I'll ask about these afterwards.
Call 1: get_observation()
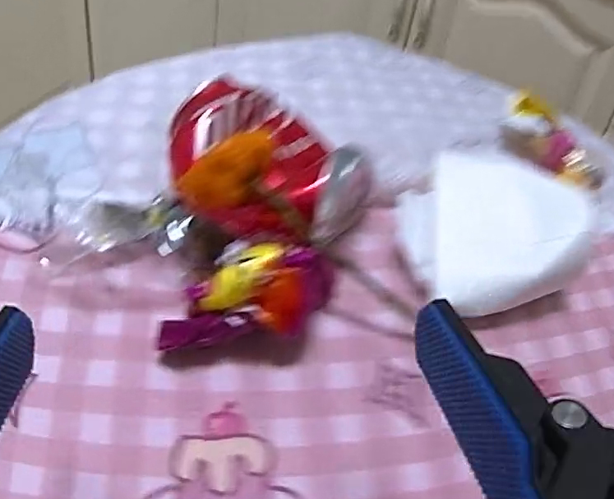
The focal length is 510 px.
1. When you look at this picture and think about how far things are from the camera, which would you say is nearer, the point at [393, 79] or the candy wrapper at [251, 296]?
That would be the candy wrapper at [251, 296].
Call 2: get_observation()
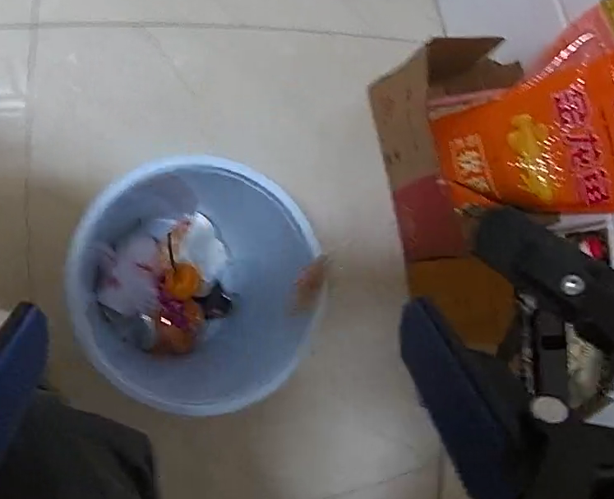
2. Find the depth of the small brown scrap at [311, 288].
About 515 mm.
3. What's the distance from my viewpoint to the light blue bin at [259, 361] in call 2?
Depth: 543 mm.
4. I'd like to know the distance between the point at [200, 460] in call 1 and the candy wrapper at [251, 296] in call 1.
Around 65 mm, point to point.
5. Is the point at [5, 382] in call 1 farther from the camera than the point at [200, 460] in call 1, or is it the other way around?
The point at [200, 460] in call 1.
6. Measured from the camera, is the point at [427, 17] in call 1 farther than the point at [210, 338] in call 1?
Yes.
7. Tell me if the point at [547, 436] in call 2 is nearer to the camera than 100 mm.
Yes.
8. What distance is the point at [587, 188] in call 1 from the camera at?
289 mm, roughly.
